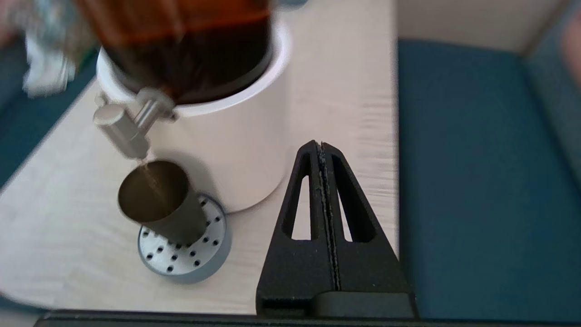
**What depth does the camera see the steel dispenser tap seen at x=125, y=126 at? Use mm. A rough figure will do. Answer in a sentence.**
The steel dispenser tap seen at x=125, y=126 has a depth from the camera of 236 mm.

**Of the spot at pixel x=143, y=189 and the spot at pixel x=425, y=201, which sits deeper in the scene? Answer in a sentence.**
Of the pair the spot at pixel x=143, y=189 and the spot at pixel x=425, y=201, the one farther out is the spot at pixel x=425, y=201.

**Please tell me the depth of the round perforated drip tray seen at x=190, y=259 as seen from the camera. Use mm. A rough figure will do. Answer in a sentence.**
The camera sees the round perforated drip tray seen at x=190, y=259 at a depth of 382 mm.

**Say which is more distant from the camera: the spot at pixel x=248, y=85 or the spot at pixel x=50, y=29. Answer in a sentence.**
Between the spot at pixel x=248, y=85 and the spot at pixel x=50, y=29, the greater distance from the camera belongs to the spot at pixel x=50, y=29.

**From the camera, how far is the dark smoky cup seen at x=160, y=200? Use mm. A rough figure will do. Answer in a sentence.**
The estimated depth of the dark smoky cup seen at x=160, y=200 from the camera is 350 mm.

